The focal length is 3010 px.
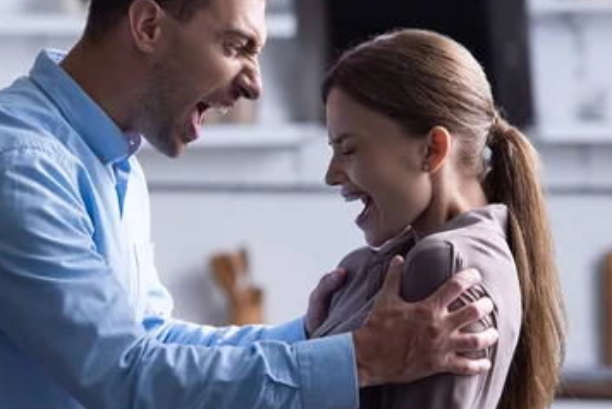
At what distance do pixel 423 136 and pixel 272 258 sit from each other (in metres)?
6.02

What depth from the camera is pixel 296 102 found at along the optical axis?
9686mm

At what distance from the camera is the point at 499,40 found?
367 inches

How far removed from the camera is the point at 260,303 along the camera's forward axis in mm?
9489

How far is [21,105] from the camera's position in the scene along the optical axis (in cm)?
393

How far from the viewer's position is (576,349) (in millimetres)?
9577

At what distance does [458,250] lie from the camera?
3.53m

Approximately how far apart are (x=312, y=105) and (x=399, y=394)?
20.0 feet

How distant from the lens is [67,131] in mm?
3978

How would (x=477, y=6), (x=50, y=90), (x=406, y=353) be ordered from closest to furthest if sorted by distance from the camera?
(x=406, y=353), (x=50, y=90), (x=477, y=6)

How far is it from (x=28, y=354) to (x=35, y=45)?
6163 mm

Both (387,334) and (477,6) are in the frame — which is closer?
(387,334)

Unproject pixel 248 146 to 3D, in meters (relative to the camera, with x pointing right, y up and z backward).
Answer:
(-0.19, 0.19, -9.73)

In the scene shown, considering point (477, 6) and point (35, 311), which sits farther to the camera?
point (477, 6)

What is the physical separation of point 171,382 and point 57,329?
0.15 meters

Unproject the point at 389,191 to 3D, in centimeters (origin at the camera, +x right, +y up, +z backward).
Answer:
(10, 2, -377)

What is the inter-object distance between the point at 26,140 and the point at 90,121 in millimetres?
285

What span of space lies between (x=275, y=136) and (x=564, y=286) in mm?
1101

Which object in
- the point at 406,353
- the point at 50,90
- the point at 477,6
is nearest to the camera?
the point at 406,353

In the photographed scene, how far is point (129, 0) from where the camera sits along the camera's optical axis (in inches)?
158

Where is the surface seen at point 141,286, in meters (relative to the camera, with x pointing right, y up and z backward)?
(-0.24, -0.12, -4.47)

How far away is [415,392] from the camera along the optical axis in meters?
3.49
